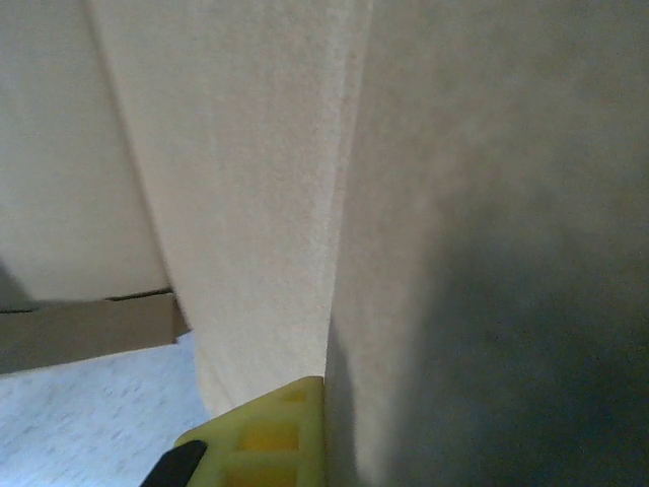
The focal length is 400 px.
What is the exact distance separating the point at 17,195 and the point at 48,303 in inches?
3.44

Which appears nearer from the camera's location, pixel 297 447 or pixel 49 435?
pixel 297 447

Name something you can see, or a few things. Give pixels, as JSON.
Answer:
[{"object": "paper box", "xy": [254, 152]}]

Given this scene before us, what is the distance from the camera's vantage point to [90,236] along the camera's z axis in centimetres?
29.1

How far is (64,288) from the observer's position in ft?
0.991

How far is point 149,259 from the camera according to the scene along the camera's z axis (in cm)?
31.0

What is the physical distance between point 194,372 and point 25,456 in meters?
0.135

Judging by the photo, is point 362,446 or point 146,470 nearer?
point 362,446

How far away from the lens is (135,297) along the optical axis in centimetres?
32.1

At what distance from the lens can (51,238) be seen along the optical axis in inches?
11.16

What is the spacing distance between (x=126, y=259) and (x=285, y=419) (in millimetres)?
277

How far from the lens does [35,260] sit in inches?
11.32

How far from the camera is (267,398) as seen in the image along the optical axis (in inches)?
3.07

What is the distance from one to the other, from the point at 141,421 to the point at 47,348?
98 mm

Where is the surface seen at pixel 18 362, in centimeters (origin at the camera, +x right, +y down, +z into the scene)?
(-21.9, 8.2, 27.9)

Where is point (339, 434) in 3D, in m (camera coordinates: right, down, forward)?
(0.002, 0.031, 0.065)

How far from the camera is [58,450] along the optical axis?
1.025 ft

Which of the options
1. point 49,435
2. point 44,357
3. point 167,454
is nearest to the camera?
point 167,454
